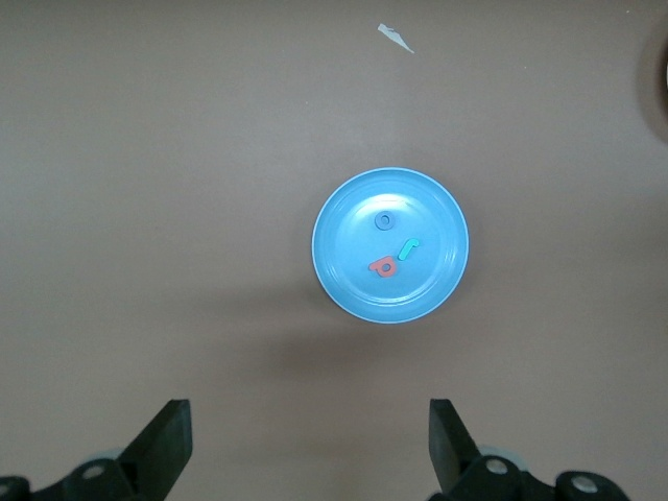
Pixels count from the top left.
(1) Depth to the blue plate at pixel [390, 234], please.
Solution: Approx. 52.5 cm
(2) how wide would u say the blue plate at pixel [390, 234] is
Solution: Approx. 19.7 cm
